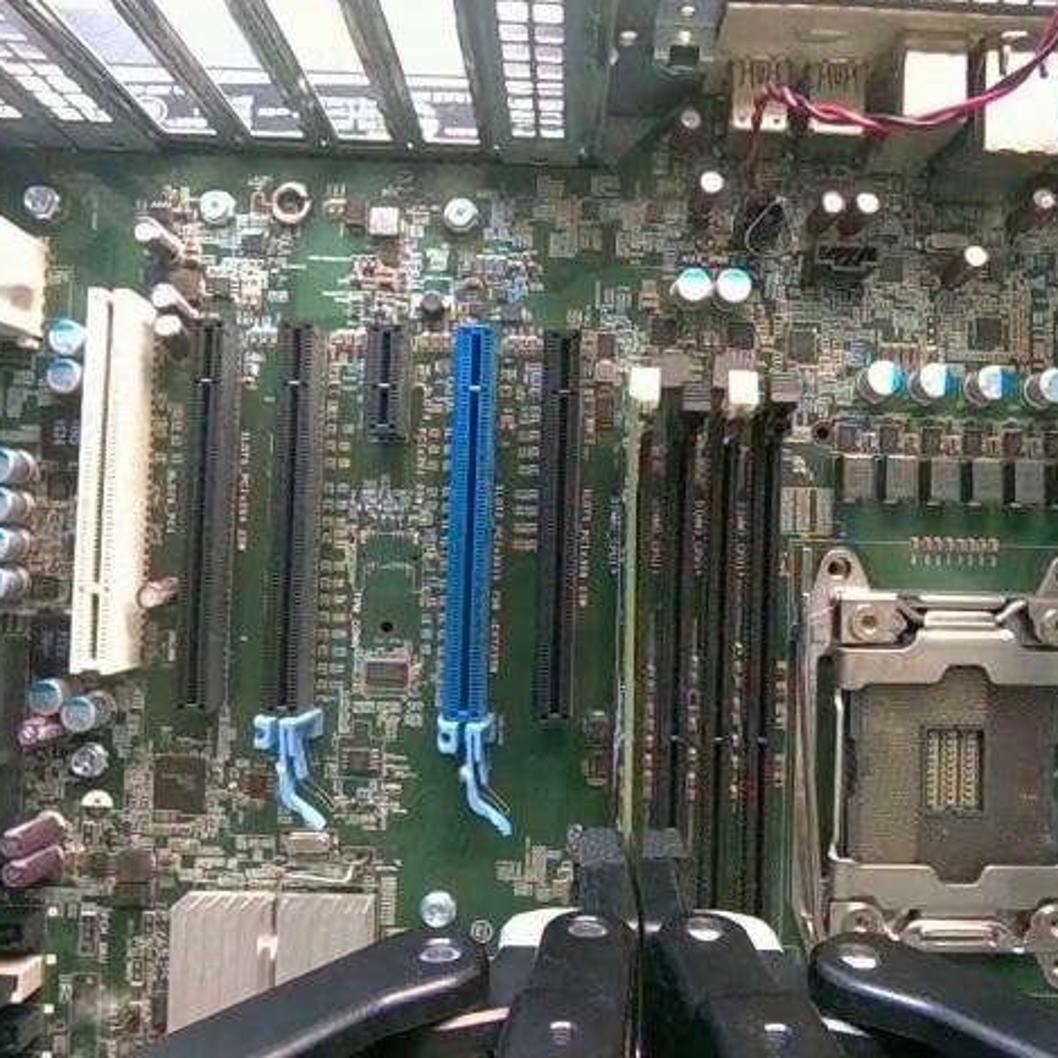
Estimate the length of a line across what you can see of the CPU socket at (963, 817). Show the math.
Actual size: about 8.4 cm
Opposite edges: (958, 951), (972, 595)
Size in the image = sqrt((972 - 958)^2 + (951 - 595)^2) = 356 px
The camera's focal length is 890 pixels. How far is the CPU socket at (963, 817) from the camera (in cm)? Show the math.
Depth = focal length * actual size / size in the image = 890 * 8.4 / 356 = 21.0 cm
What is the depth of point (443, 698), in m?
0.205
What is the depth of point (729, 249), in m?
0.217
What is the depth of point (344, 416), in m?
0.213
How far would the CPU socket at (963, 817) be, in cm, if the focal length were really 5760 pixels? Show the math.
Depth = focal length * actual size / size in the image = 5760 * 8.4 / 356 = 135.9 cm
